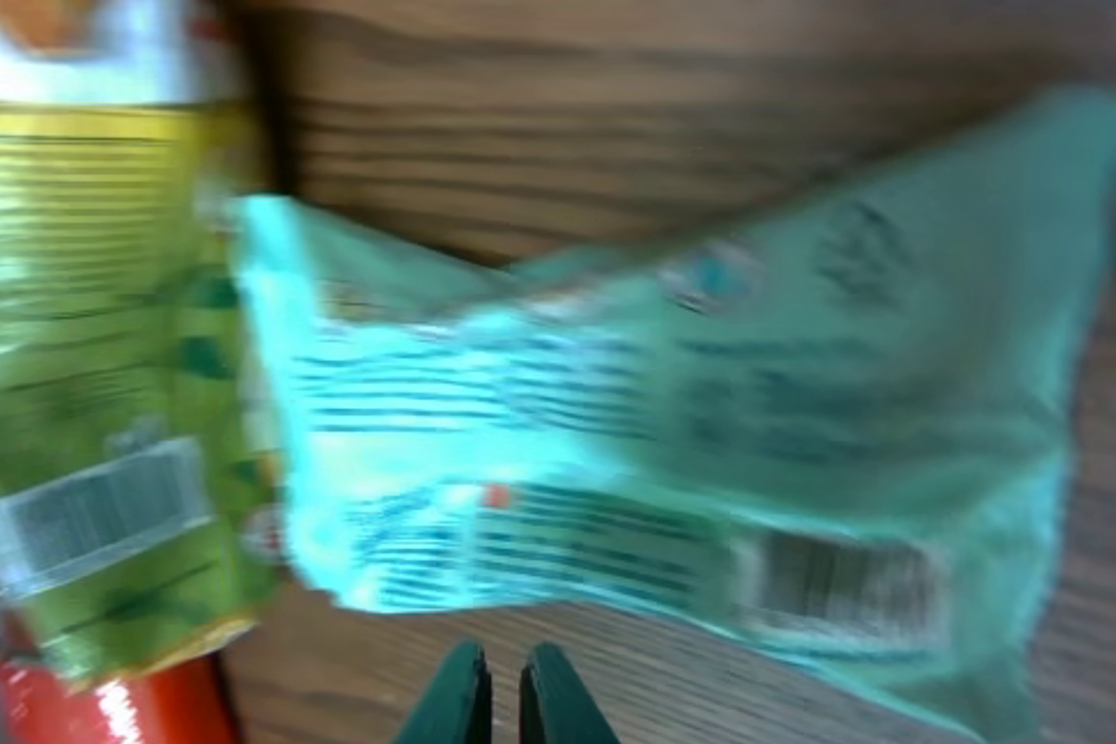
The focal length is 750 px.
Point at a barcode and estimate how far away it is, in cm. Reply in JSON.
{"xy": [67, 527], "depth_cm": 13.7}
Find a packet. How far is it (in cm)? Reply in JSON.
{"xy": [717, 425], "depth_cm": 10.1}
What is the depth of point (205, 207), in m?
0.130
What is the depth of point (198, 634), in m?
0.151
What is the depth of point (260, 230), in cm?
12.8
